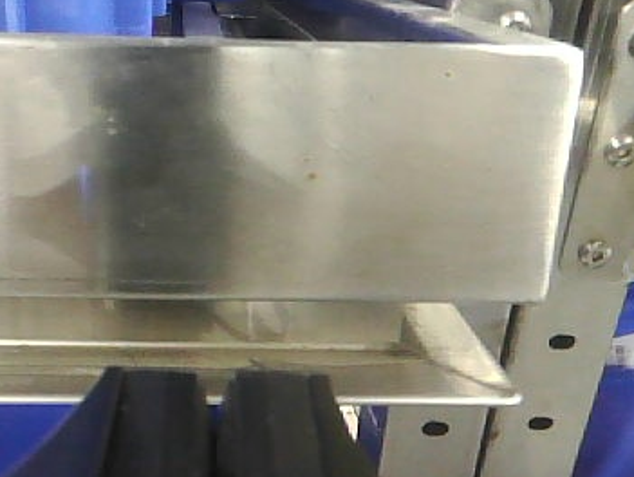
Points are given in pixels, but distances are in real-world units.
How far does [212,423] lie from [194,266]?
0.137 m

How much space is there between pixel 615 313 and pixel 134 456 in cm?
38.0

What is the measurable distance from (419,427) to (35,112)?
0.308 m

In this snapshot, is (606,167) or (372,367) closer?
(372,367)

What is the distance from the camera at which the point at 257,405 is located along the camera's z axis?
10.0 centimetres

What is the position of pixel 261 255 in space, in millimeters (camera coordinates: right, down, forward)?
(-15, 5, 237)

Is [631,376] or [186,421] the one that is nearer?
[186,421]

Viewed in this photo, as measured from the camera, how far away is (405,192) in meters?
0.237

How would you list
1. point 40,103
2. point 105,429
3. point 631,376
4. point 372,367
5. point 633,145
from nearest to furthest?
point 105,429 → point 40,103 → point 372,367 → point 633,145 → point 631,376

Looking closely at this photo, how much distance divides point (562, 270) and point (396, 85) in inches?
8.56

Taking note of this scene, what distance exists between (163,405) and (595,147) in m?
0.319

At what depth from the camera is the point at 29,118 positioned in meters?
0.216

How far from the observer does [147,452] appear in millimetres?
91

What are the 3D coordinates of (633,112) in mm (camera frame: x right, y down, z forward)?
(126, -51, 383)

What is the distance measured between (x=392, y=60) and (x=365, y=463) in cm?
14.7

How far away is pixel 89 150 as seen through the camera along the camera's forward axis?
22.1 cm

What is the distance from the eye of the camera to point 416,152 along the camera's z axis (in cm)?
23.4

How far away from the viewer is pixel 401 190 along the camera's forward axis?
0.237 m

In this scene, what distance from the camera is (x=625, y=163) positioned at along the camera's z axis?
39.2 centimetres

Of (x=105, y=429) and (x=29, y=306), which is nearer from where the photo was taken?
(x=105, y=429)

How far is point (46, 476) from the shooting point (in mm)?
84

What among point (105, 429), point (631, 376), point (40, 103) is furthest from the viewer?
point (631, 376)

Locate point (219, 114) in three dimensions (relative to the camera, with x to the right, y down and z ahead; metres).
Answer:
(-0.024, -0.031, 0.222)
